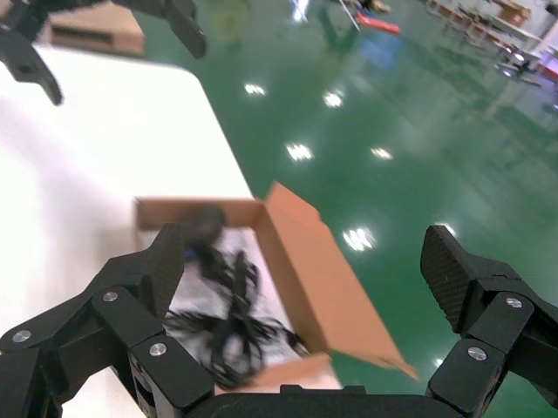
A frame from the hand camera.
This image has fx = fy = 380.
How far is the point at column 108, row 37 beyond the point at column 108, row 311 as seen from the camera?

2062 mm

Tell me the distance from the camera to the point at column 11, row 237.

443 mm

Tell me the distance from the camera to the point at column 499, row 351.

81 mm

